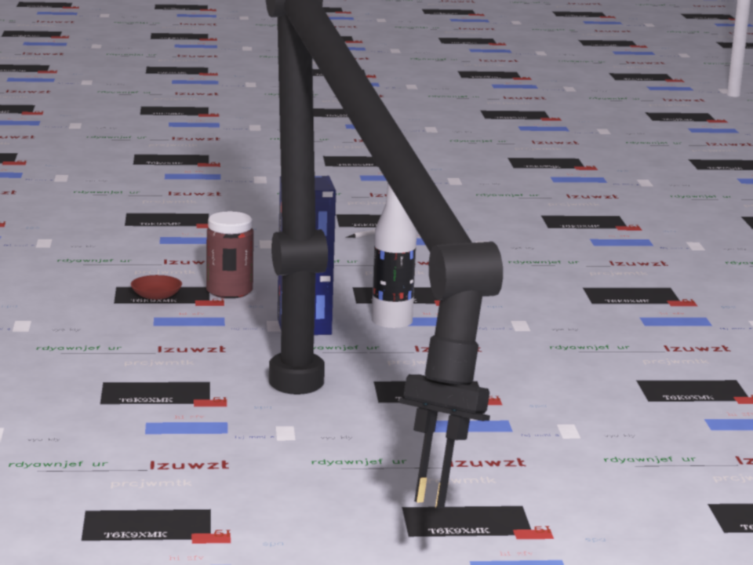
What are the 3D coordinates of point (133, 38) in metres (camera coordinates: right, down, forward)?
(-0.592, -0.596, 4.220)

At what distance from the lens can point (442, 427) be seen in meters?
2.185

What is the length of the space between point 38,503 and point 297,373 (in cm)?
42.6

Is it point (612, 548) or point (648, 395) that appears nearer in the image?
point (612, 548)

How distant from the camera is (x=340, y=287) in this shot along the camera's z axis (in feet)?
8.675

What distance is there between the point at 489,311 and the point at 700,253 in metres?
0.474

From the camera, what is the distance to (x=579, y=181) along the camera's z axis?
10.556 ft

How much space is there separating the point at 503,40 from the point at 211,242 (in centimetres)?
195.8

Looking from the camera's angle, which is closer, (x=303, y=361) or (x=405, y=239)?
(x=303, y=361)

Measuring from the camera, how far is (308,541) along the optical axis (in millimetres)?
1895

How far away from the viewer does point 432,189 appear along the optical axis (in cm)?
183.3

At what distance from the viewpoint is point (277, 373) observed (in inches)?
88.94

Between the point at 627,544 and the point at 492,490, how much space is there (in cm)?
18.6

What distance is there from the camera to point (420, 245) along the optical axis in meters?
2.844

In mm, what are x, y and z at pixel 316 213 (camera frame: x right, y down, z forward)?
(-83, -95, 2394)

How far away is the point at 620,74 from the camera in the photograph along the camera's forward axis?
4049 millimetres

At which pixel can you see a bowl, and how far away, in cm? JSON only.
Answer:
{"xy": [156, 286], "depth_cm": 260.4}

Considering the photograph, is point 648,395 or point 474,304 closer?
point 474,304

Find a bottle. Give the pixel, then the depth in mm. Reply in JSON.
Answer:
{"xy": [394, 266], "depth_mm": 2464}
